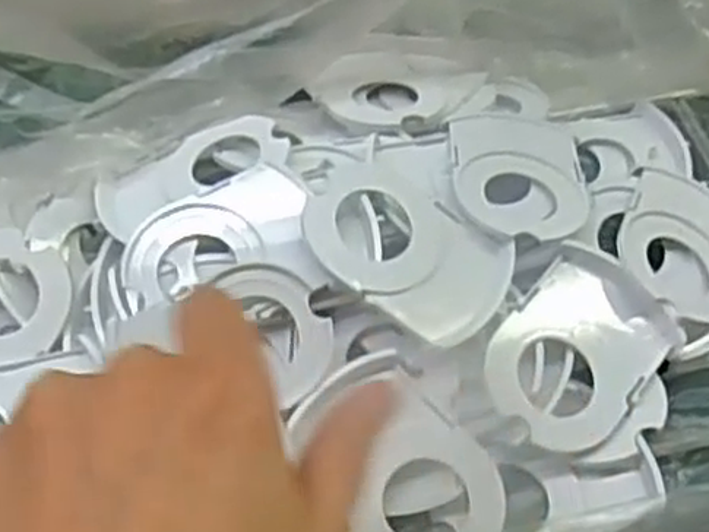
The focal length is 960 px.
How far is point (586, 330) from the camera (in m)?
0.346
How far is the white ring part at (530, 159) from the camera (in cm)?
39.5
